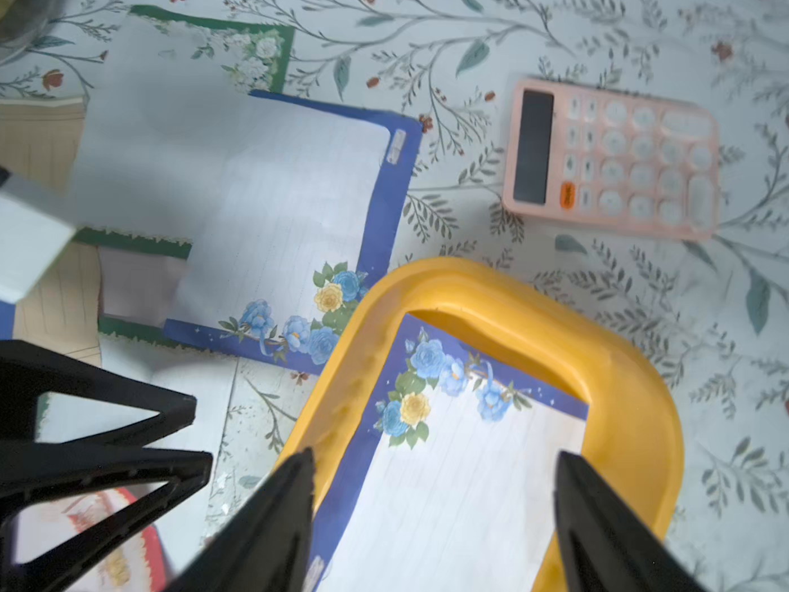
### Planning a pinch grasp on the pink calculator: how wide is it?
I'd put it at 3.6 in.

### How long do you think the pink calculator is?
It's about 5.6 in long.

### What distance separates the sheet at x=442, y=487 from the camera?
That's 8.7 in.

